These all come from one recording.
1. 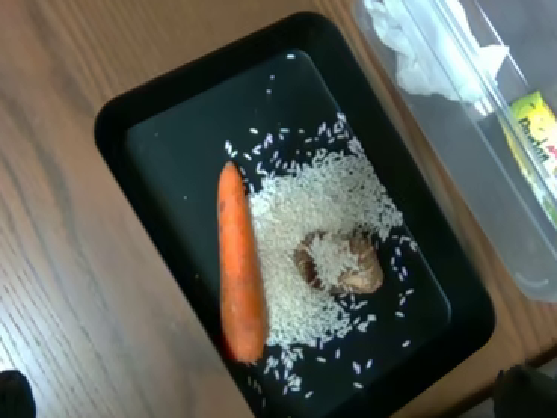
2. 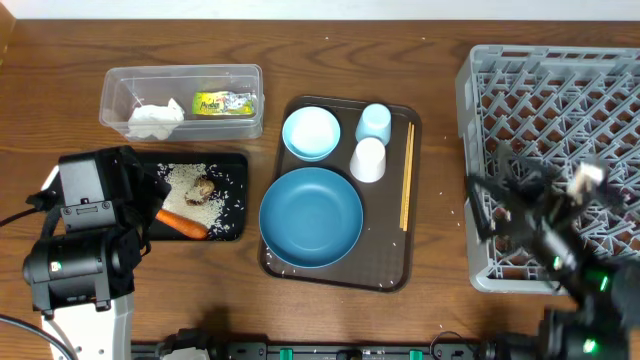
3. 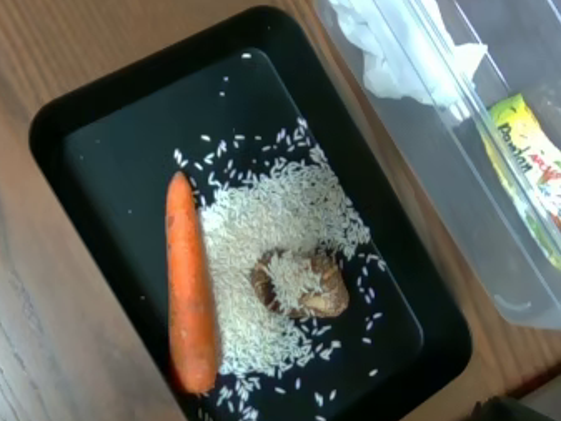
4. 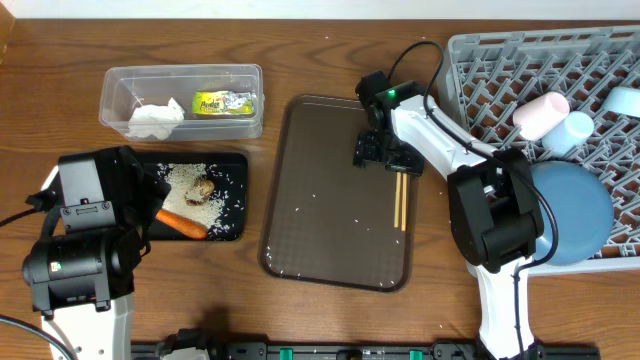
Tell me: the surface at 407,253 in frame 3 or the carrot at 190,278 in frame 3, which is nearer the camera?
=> the carrot at 190,278 in frame 3
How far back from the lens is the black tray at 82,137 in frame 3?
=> 0.336 m
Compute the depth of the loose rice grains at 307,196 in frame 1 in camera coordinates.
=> 0.366 m
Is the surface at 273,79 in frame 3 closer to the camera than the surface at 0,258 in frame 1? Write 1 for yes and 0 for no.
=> 0
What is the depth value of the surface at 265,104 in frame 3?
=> 0.382 m
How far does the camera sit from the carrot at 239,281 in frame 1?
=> 0.325 m
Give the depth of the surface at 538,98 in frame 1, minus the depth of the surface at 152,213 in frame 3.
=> 0.075 m
